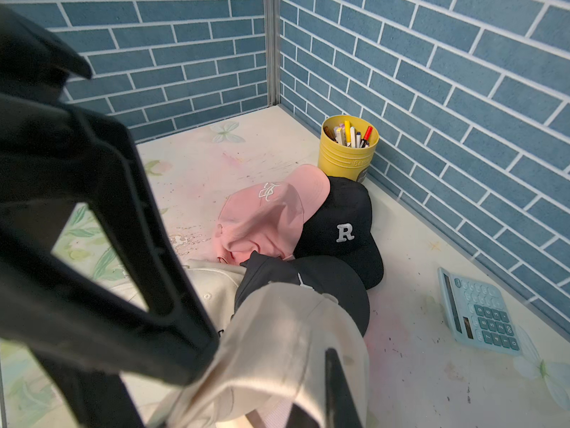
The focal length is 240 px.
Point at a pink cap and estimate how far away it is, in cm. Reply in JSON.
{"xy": [266, 213], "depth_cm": 38.9}
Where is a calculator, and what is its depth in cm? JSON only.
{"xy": [477, 314], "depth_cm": 43.1}
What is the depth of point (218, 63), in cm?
70.2
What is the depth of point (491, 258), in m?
0.527
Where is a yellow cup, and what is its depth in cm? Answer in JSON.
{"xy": [342, 161], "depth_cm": 47.4}
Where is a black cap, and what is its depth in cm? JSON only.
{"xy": [337, 235], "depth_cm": 43.6}
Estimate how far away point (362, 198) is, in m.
0.467
